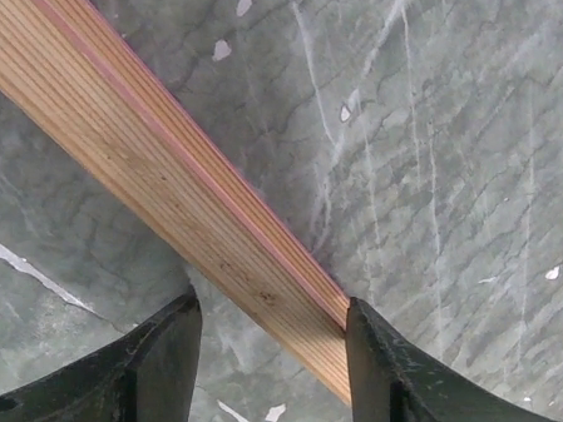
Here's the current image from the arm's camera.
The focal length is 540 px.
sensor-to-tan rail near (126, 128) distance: 4.0 inches
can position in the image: Can't see any can
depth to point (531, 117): 6.2 inches
